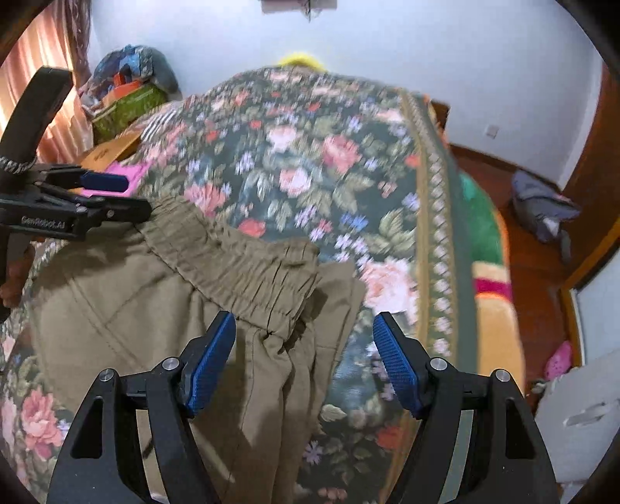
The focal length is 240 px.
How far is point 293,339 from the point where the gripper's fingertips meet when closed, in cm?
2.2

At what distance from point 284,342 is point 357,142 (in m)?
0.239

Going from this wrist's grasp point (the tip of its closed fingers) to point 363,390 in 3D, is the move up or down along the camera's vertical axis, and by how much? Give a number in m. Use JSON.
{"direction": "down", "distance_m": 0.053}

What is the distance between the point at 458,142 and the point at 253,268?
65.66 inches

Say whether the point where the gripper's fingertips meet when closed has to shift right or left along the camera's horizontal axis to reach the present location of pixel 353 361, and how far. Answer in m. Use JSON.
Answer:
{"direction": "right", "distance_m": 0.034}

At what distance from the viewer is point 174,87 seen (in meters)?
1.168

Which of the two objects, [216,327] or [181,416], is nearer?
[181,416]

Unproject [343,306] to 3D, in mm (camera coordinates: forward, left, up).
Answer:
(170, -29, -36)

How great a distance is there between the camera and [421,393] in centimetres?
6.1

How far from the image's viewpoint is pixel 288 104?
395 mm

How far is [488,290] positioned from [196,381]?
265 mm

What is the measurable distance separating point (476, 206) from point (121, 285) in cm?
35.2

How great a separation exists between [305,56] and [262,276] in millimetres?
1419

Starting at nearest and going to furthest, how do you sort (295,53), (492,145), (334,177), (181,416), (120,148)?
(181,416) → (334,177) → (120,148) → (295,53) → (492,145)

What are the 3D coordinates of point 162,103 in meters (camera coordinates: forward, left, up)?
(1.214, 1.000, 1.092)

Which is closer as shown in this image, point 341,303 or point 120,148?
point 341,303

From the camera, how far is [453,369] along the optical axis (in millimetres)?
64

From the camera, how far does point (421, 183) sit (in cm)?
23.2

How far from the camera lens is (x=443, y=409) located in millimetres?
50

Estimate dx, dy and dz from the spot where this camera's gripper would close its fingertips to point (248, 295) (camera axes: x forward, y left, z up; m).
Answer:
(0.012, 0.034, 0.014)

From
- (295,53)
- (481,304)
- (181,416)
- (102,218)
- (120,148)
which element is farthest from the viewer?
(295,53)

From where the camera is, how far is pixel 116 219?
127 millimetres

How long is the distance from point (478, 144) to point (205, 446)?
5.980ft

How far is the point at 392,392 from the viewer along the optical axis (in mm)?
138

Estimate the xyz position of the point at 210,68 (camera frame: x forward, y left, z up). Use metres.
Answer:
(1.096, 0.593, 1.212)

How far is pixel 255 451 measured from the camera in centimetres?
9.4
